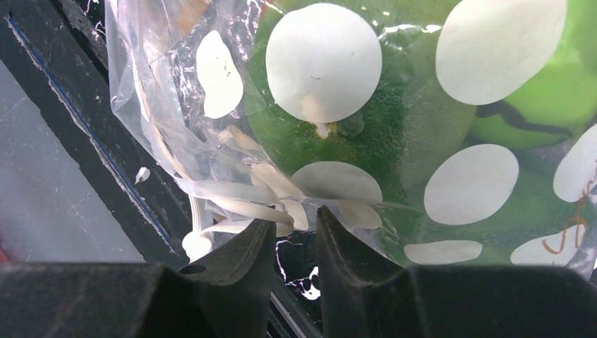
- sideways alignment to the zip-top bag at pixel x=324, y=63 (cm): right 0.8
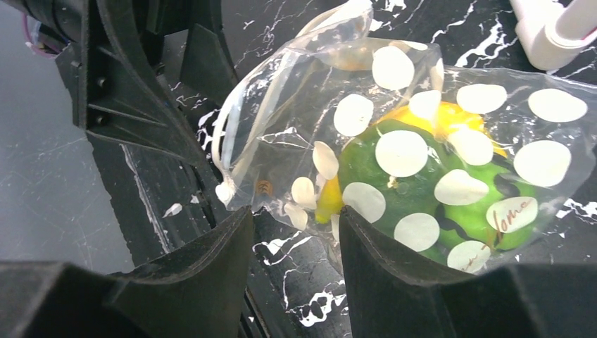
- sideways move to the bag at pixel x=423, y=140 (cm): right 7.5
